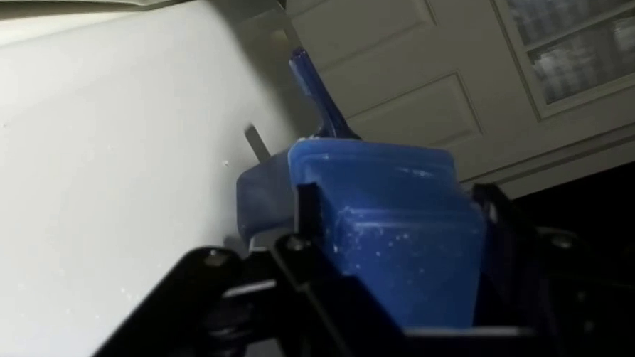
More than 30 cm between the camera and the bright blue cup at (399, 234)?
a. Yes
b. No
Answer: b.
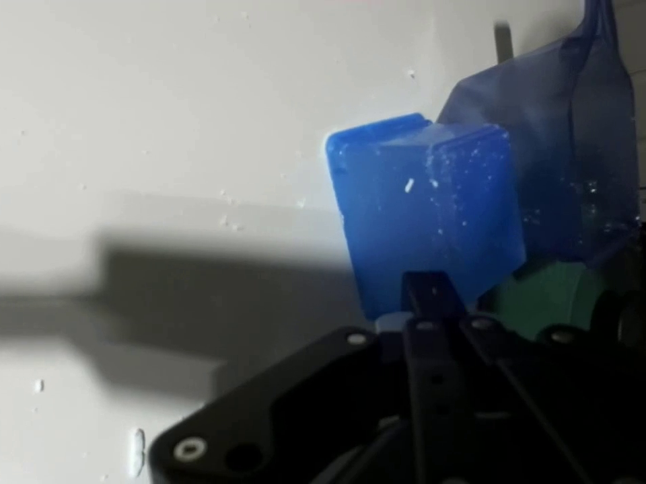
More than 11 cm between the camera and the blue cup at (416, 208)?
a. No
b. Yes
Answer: b.
